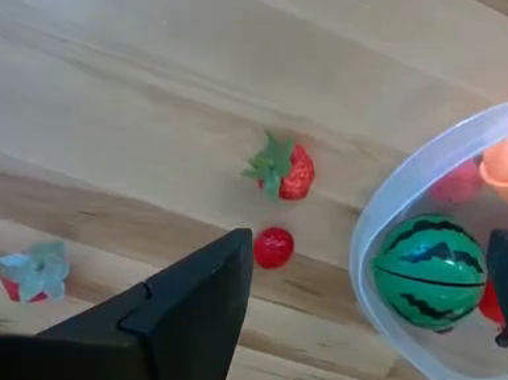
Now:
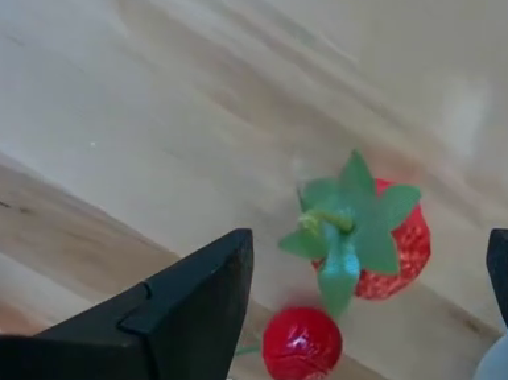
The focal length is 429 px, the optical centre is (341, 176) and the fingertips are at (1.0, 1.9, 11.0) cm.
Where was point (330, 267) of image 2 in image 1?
[270, 183]
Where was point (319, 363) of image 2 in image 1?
[283, 253]
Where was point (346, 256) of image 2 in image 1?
[274, 177]
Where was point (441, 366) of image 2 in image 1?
[341, 239]
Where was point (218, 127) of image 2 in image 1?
[206, 140]
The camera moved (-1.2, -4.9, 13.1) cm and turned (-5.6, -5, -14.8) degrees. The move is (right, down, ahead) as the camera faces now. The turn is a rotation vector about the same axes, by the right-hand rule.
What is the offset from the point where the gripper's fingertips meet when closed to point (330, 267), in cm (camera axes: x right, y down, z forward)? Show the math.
Match in image 1: (270, 183)
Lens distortion: small
With the camera's turn undone = (270, 183) rotated by (5.6, 5, 14.8) degrees = (313, 128)
Shift in y = 128 − 267 = -139 px
Pixels from centre = 128 − 176 = -48 px
Depth = (focal length × move down − pixels from centre × move ahead) ÷ shift = (429 × (-4.9) − (-48) × 13.1) ÷ (-139) = (-2102.1 − (-628.8)) ÷ (-139) = -1473.3 ÷ (-139) = 10.6 cm
Right of the camera = (x − centre x) × depth ÷ focal length = (330 − 341) × 10.6 ÷ 429 = -0.3 cm
Down from the camera = (y − centre y) × depth ÷ focal length = (267 − 176) × 10.6 ÷ 429 = 2.2 cm
From the fingertips = (right, down, depth) − fingertips = (-0.3, 2.2, 10.6) − (1.0, 1.9, 11.0) = (-1.3, 0.3, -0.4) cm
Between the fingers? yes
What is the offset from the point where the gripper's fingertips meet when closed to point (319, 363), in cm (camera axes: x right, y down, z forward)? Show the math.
Match in image 1: (283, 253)
Lens distortion: small
With the camera's turn undone = (283, 253) rotated by (5.6, 5, 14.8) degrees = (309, 198)
Shift in y = 198 − 363 = -165 px
Pixels from centre = 198 − 176 = 22 px
Depth = (focal length × move down − pixels from centre × move ahead) ÷ shift = (429 × (-4.9) − 22 × 13.1) ÷ (-165) = (-2102.1 − 288.2) ÷ (-165) = -2390.3 ÷ (-165) = 14.5 cm
Right of the camera = (x − centre x) × depth ÷ focal length = (319 − 341) × 14.5 ÷ 429 = -0.7 cm
Down from the camera = (y − centre y) × depth ÷ focal length = (363 − 176) × 14.5 ÷ 429 = 6.3 cm
From the fingertips = (right, down, depth) − fingertips = (-0.7, 6.3, 14.5) − (1.0, 1.9, 11.0) = (-1.7, 4.4, 3.5) cm
Between the fingers? no
